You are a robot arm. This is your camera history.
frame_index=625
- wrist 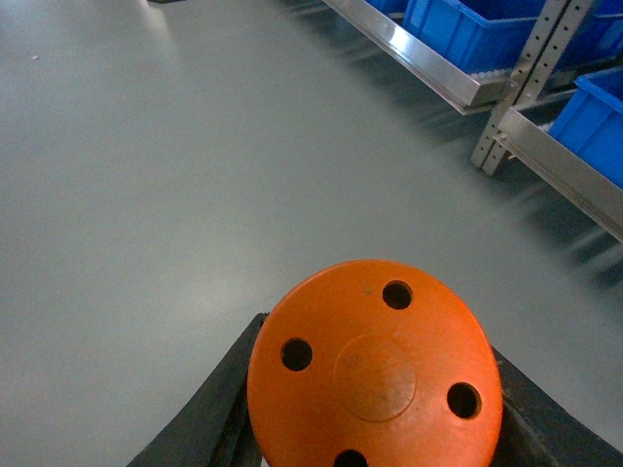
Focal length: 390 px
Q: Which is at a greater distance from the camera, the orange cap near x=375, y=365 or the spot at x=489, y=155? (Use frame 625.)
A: The spot at x=489, y=155
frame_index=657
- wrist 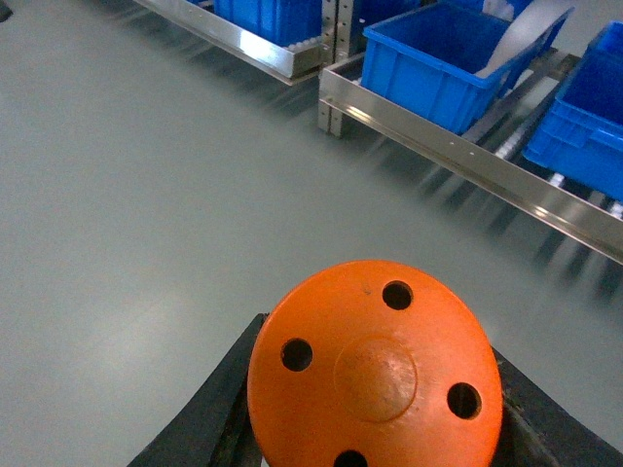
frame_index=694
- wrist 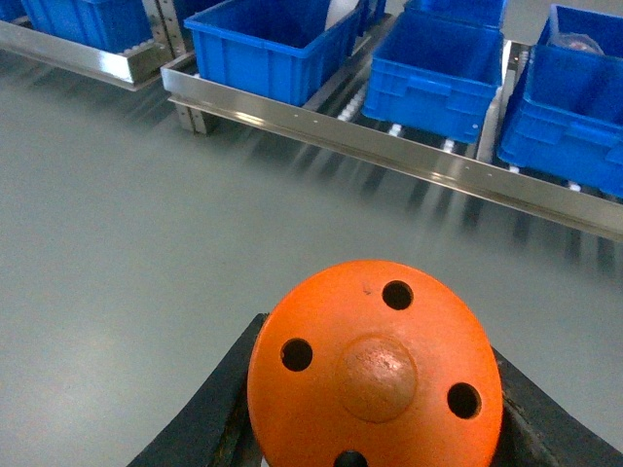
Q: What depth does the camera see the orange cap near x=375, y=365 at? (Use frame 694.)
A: 2.7 inches
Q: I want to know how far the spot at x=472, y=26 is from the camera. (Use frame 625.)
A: 44.0 inches
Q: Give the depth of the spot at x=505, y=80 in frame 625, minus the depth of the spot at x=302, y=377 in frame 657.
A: 44.0 inches
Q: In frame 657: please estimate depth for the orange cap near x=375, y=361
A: 2.7 inches
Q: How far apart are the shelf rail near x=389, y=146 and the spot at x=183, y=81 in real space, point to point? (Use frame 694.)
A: 24.6 inches
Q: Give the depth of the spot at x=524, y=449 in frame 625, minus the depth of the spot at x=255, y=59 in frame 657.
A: -48.1 inches
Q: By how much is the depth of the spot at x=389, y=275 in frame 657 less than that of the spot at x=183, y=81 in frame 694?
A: 41.4 inches
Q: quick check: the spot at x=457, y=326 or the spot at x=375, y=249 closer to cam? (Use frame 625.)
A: The spot at x=457, y=326
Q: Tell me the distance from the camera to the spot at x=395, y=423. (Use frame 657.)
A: 2.6 inches
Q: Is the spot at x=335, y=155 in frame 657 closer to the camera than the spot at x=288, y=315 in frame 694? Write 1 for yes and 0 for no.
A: 0
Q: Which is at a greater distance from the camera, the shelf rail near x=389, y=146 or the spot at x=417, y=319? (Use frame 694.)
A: The shelf rail near x=389, y=146
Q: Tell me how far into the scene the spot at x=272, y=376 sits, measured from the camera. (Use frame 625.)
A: 2.7 inches
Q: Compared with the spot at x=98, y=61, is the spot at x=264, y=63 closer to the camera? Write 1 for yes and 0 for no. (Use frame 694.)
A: 1
